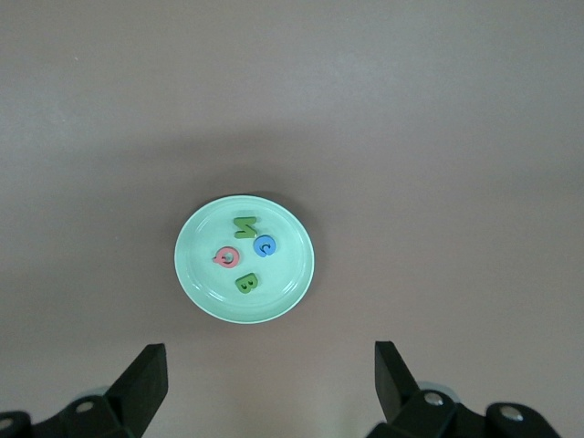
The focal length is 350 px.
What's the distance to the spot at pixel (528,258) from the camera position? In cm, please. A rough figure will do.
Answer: Approx. 53 cm.
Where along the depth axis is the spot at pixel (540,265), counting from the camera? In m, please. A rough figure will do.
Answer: Approx. 0.53 m.
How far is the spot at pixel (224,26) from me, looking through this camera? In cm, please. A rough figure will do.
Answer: Approx. 44 cm.
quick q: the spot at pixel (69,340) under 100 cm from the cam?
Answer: Yes.
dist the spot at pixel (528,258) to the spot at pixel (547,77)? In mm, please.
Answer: Approx. 257 mm.
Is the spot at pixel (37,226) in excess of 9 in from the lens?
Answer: Yes.
